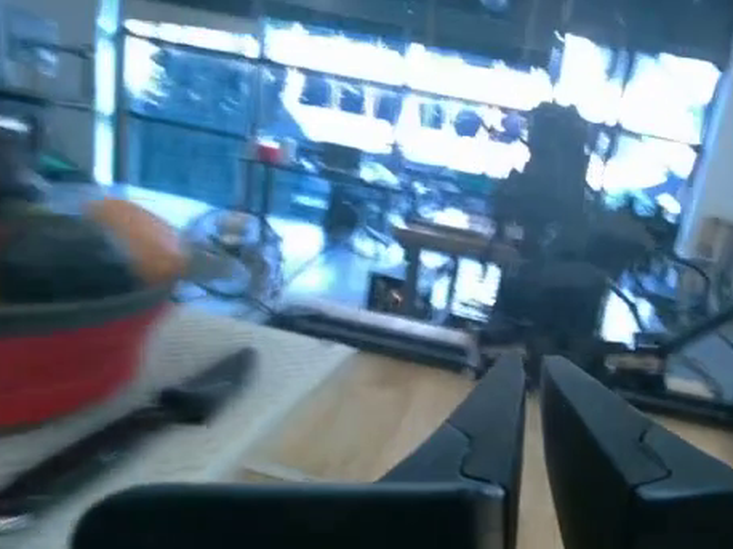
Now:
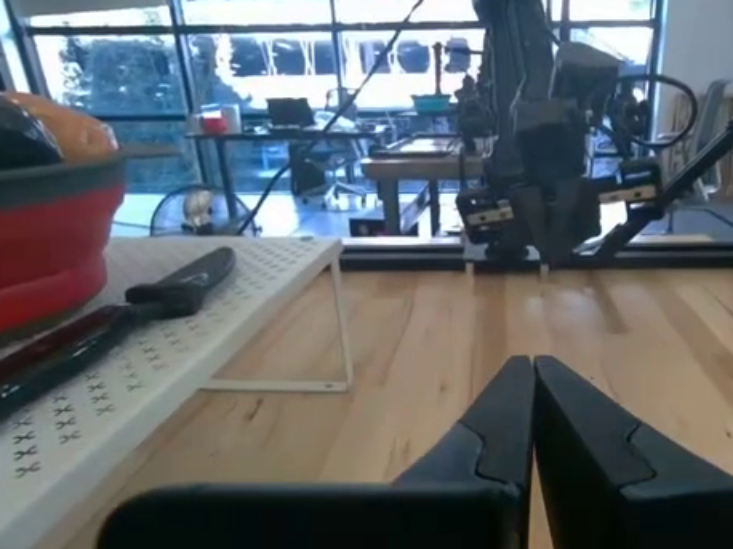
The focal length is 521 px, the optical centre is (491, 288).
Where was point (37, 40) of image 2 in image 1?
[129, 42]
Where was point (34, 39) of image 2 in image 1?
[126, 41]
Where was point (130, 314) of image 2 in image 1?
[154, 420]
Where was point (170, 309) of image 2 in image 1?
[190, 417]
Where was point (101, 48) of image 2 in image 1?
[188, 60]
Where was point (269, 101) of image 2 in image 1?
[325, 144]
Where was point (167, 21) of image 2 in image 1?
[252, 53]
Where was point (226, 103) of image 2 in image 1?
[285, 134]
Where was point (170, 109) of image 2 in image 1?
[233, 125]
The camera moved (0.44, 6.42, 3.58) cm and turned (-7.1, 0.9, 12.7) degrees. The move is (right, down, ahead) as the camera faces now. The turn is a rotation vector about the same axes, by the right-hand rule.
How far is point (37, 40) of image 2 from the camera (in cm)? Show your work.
Match in image 1: (129, 42)
Lens distortion: small
With the camera's turn undone = (129, 42) rotated by (7.1, -0.9, -12.7) degrees = (38, 51)
Parallax in y = 51 - 40 = 11 px
Pixels from centre = 51 - 288 = -237 px
Depth = (focal length * move down - pixels from centre * move ahead) / parallax = (521 * 6.42 - (-237) * 3.58) / 11 = (3344.82 - (-848.46)) / 11 = 4193.28 / 11 = 381.2 cm
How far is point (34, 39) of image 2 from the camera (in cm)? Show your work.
Match in image 1: (126, 41)
Lens distortion: small
With the camera's turn undone = (126, 41) rotated by (7.1, -0.9, -12.7) degrees = (35, 50)
Parallax in y = 50 - 39 = 11 px
Pixels from centre = 50 - 288 = -238 px
Depth = (focal length * move down - pixels from centre * move ahead) / parallax = (521 * 6.42 - (-238) * 3.58) / 11 = (3344.82 - (-852.04)) / 11 = 4196.86 / 11 = 381.5 cm
